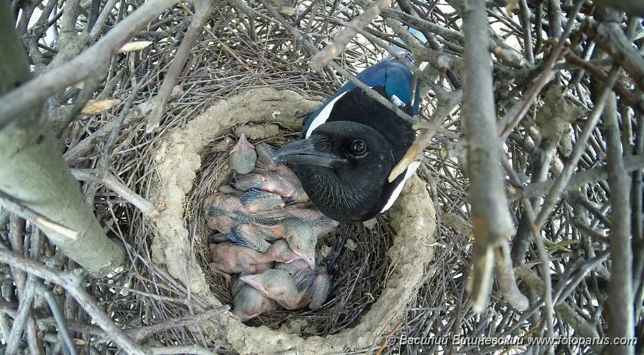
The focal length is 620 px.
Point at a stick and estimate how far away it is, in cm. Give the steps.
Pixel: (117, 189)
Edges: (72, 169), (159, 213)
Size in the image = √((159 - 72)² + (213 - 169)²) = 97 px
Actual size ≈ 6.0 cm
Distance = focal length · actual size / size in the image = 620 · 6.0 / 97 = 38.4 cm
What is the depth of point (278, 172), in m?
0.55
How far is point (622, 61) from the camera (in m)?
0.28
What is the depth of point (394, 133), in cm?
48.2
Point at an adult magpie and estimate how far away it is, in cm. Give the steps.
Pixel: (357, 145)
Edges: (322, 213), (399, 60)
Size in the image = √((399 - 322)² + (213 - 60)²) = 171 px
Actual size ≈ 13.0 cm
Distance = focal length · actual size / size in the image = 620 · 13.0 / 171 = 47.1 cm
